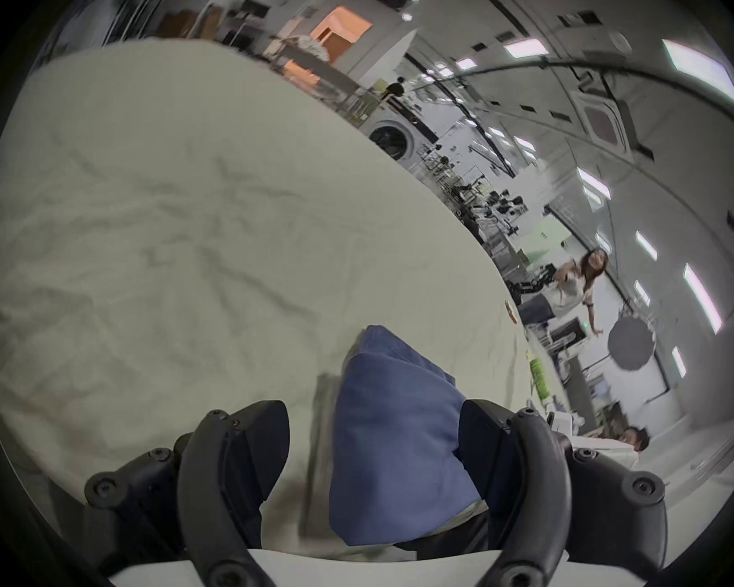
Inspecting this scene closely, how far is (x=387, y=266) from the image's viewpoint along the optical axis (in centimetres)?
34.8

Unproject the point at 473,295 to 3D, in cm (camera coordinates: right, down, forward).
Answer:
(28.7, 0.5, 59.8)

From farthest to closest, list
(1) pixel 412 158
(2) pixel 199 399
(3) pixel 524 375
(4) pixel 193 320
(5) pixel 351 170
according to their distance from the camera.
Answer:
(1) pixel 412 158
(3) pixel 524 375
(5) pixel 351 170
(4) pixel 193 320
(2) pixel 199 399

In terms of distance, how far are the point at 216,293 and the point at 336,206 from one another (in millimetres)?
238

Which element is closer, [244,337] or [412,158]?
[244,337]

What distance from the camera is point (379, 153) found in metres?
0.813

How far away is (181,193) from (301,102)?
0.670 m

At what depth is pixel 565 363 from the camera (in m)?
2.587

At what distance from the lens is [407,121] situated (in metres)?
1.665

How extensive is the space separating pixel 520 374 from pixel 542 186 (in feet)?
25.670

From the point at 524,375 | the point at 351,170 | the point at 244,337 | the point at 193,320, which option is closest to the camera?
the point at 193,320

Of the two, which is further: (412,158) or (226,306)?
(412,158)

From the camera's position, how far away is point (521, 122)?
6126mm

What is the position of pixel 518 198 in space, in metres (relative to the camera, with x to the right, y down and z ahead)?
(3.292, -2.090, 4.212)

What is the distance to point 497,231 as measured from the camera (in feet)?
17.158

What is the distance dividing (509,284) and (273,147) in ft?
15.654

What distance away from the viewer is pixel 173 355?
0.112 metres

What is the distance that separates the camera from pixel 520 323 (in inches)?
38.25

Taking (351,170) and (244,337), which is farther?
(351,170)

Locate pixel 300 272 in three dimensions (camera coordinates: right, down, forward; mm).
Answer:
(-65, -21, 224)

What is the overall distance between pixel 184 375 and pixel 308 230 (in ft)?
0.665

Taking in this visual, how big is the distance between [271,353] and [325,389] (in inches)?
2.05

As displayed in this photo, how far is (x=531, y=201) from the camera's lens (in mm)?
5872
